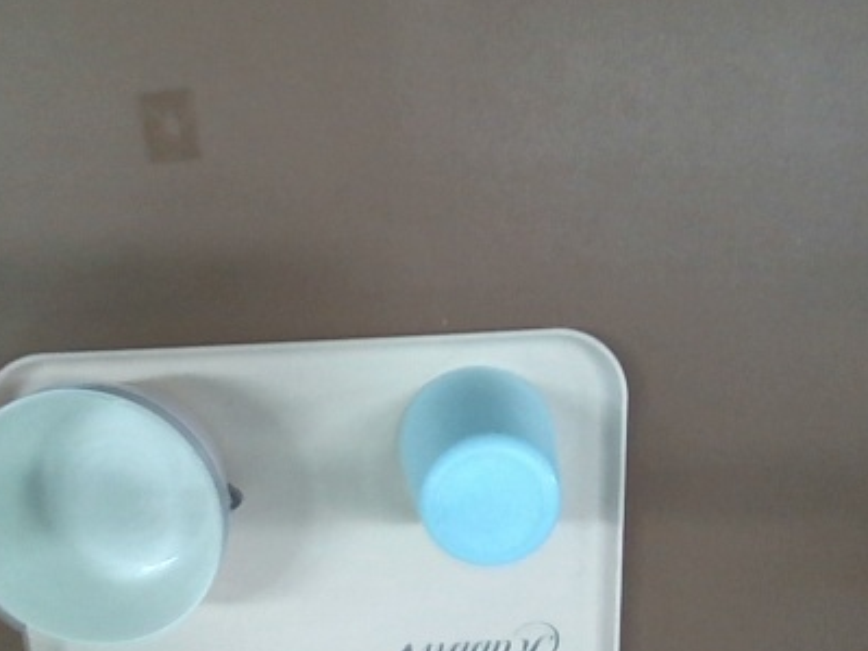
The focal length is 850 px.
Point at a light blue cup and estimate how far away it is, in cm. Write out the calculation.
Position in the image: (477, 440)
Opposite edges: (406, 476), (555, 457)
Span in pixels = √((555 - 406)² + (476 - 457)²) = 150 px
True span ≈ 6.2 cm
Distance from the camera = focal length × true span / span in pixels = 850 × 6.2 / 150 = 35.1 cm
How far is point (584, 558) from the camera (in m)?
0.432
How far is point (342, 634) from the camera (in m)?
0.446
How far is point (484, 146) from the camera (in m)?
0.375
